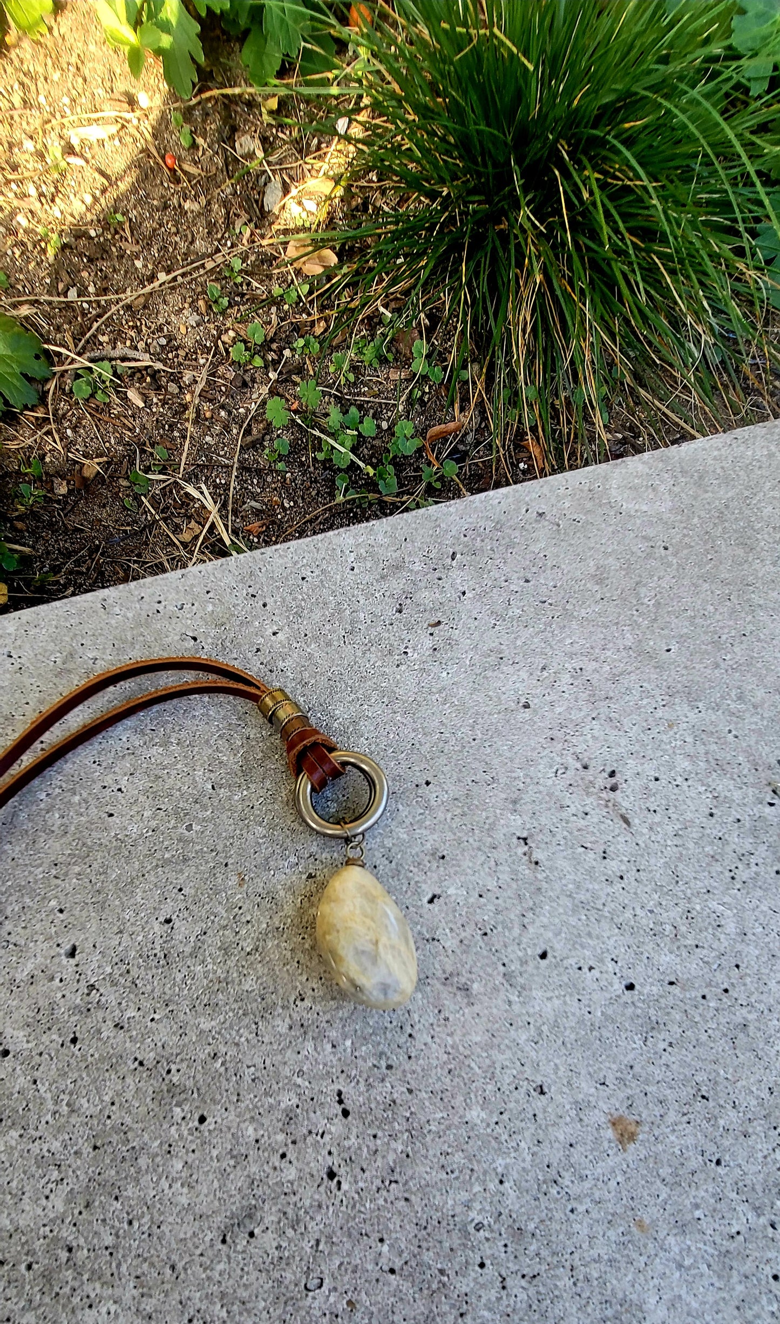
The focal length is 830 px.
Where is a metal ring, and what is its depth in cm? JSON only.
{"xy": [364, 817], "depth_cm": 22.1}
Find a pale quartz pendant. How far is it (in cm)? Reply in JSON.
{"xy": [366, 939], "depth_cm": 20.1}
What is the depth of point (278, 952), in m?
0.216
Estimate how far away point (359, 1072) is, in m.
0.206
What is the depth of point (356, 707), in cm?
24.1
